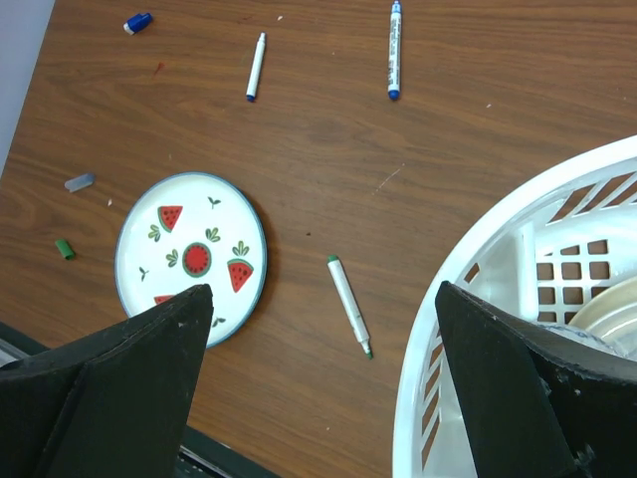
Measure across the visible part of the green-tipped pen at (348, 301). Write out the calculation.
Real span ≈ 11.3 cm
Endpoints: (331, 255), (371, 358)
Span in the image = √((371 − 331)² + (358 − 255)²) = 110 px
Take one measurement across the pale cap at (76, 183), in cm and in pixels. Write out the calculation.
Real span ≈ 4.7 cm
Endpoints: (64, 187), (95, 177)
Span in the image = √((95 − 64)² + (187 − 177)²) = 33 px
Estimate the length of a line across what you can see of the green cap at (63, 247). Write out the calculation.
Real span ≈ 3.4 cm
Endpoints: (58, 239), (72, 259)
Span in the image = √((72 − 58)² + (259 − 239)²) = 24 px
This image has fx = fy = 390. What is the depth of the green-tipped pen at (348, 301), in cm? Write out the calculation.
Distance = focal length × real span ÷ span in the image = 390 × 11.3 ÷ 110 = 40.1 cm
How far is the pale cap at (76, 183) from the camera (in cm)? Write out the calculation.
Distance = focal length × real span ÷ span in the image = 390 × 4.7 ÷ 33 = 55.5 cm
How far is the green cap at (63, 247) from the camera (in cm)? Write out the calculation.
Distance = focal length × real span ÷ span in the image = 390 × 3.4 ÷ 24 = 55.2 cm
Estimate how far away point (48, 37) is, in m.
0.58
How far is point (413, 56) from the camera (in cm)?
41.2
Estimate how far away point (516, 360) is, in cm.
8.7
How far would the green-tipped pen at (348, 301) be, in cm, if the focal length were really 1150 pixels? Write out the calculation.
Distance = focal length × real span ÷ span in the image = 1150 × 11.3 ÷ 110 = 118.1 cm
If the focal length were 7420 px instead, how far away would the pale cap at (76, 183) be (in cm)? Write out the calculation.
Distance = focal length × real span ÷ span in the image = 7420 × 4.7 ÷ 33 = 1056.8 cm
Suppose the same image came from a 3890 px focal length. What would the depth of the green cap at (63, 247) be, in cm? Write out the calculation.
Distance = focal length × real span ÷ span in the image = 3890 × 3.4 ÷ 24 = 551.1 cm
